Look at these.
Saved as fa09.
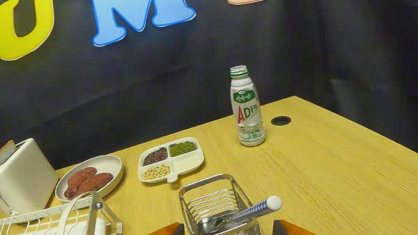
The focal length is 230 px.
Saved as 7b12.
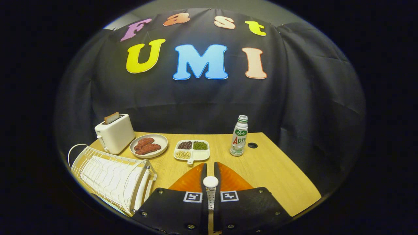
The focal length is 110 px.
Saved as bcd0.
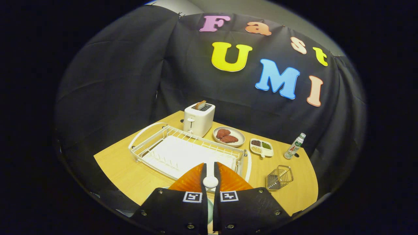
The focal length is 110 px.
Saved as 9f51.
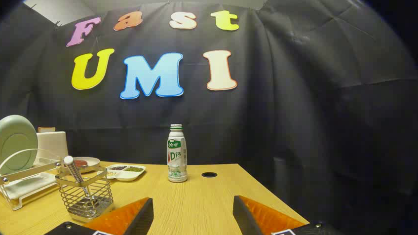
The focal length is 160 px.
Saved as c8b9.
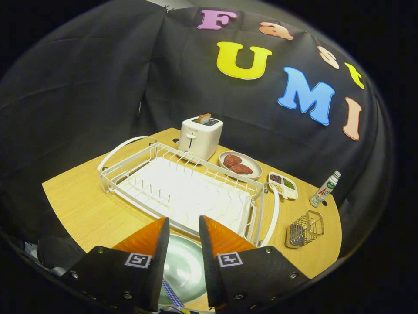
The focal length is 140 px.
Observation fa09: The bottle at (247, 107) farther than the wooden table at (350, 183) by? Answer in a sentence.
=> The gap is 6.8 inches.
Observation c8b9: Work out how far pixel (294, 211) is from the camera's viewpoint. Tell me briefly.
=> 17.3 inches, roughly.
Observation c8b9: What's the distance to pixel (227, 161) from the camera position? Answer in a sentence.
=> The camera is 25.0 inches from pixel (227, 161).
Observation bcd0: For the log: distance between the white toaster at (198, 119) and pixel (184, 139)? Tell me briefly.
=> About 5.9 inches apart.
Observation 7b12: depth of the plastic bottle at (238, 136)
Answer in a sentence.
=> I'd say 16.1 inches.
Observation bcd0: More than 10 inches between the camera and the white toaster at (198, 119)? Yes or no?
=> yes
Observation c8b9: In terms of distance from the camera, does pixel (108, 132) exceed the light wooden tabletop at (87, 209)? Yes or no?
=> yes
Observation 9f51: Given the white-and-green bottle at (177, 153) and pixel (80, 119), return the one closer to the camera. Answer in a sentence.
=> The white-and-green bottle at (177, 153) is closest.
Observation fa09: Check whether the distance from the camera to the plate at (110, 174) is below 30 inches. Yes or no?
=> yes
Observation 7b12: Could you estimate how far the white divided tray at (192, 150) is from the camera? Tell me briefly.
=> About 18.1 inches from the camera.
